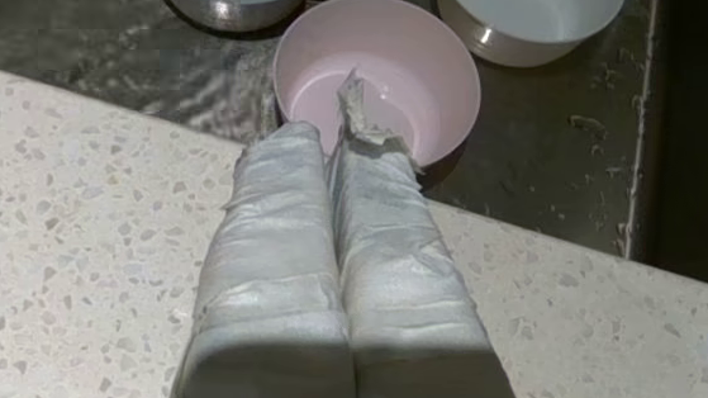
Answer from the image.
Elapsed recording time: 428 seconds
Checking: how far is point 592,270 from point 560,147 (m)?
=> Roughly 0.306 metres.
Estimate the distance from the camera to the pink bowl near 398,69. (Unit: m)
=> Roughly 0.533 metres.
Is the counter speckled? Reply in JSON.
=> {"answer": "yes"}
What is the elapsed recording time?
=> The elapsed recording time is 428 seconds.
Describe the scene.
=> Two gripper fingers wrapped in whitish material reach over a pale speckled counter toward a pink bowl. The bowl sits on a dark, wet-looking surface, with a shiny metallic bowl and a white bowl partly visible beside it.
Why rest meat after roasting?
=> Resting helps the meat keep more of its juices when it is cut.
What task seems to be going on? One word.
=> Dishwashing
Need depth of point 560,147 from the camera. (Unit: m)
=> Roughly 0.544 metres.
Not the pixel distance, the real one: how far is the pink bowl near 398,69 from point 185,104 (m)?
=> Roughly 0.139 metres.
